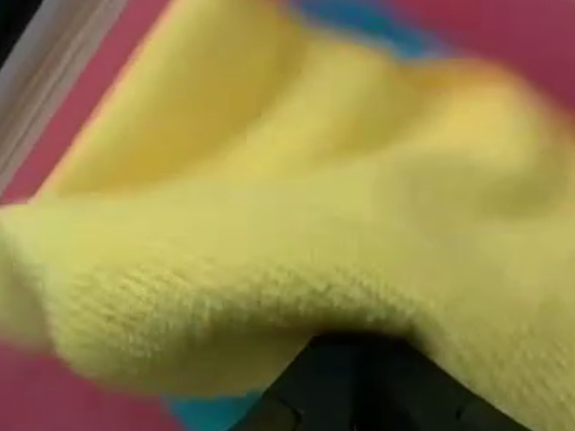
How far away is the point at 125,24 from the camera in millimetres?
239

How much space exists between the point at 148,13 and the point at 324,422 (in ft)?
0.681

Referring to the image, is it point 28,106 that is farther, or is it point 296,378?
point 28,106

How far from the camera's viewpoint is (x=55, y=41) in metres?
0.246

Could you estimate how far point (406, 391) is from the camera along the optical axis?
7.3 centimetres

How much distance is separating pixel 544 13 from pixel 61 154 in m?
0.189

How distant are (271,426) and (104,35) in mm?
212

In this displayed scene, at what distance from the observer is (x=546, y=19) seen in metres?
0.201

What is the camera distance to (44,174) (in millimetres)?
244

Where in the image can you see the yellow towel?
(451, 223)

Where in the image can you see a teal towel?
(360, 13)

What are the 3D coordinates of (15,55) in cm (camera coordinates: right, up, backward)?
(-11.2, 6.6, -25.0)

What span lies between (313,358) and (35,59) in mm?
213

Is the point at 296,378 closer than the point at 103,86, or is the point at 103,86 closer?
the point at 296,378

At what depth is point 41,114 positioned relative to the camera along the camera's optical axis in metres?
0.246

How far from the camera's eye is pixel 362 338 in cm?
9.2

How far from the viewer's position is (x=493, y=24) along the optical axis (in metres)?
0.205

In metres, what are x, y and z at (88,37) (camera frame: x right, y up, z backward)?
(-0.079, 0.071, -0.243)
